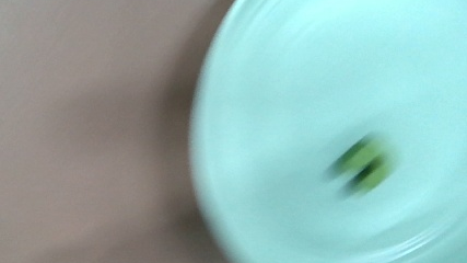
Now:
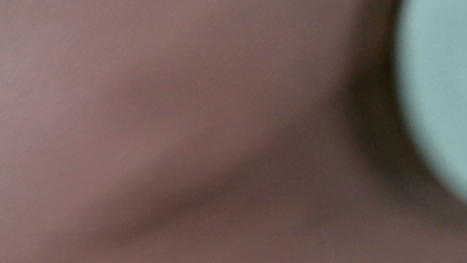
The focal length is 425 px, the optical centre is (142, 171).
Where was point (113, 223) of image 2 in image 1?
out of view
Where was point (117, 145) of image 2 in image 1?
out of view
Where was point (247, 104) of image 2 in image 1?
[51, 116]
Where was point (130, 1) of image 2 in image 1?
out of view
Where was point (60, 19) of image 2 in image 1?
out of view
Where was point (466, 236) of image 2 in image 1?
out of view
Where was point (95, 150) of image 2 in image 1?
out of view
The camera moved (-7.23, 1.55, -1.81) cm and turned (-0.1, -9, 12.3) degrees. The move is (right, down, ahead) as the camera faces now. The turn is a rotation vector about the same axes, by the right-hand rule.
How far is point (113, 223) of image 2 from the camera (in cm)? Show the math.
Same point in image 1: out of view, so can't triangulate
Depth ≈ 24.0 cm
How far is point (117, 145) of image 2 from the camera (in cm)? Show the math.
Same point in image 1: out of view, so can't triangulate
Depth ≈ 23.0 cm
